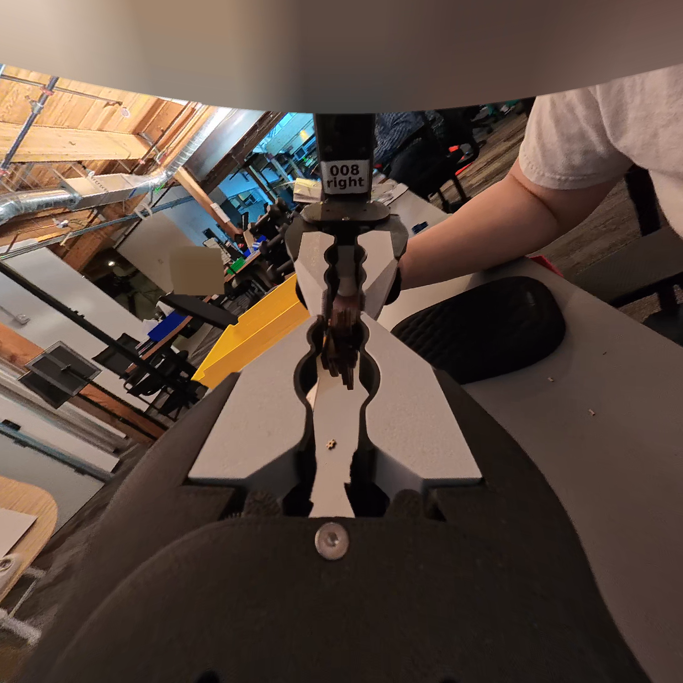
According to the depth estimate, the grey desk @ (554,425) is 0.198 m from the camera.
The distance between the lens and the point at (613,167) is 0.272 m.
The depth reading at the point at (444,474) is 0.065 m.
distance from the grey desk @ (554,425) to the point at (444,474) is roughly 0.183 m
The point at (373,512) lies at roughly 0.233 m from the camera.
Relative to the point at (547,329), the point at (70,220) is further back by 4.190 m.
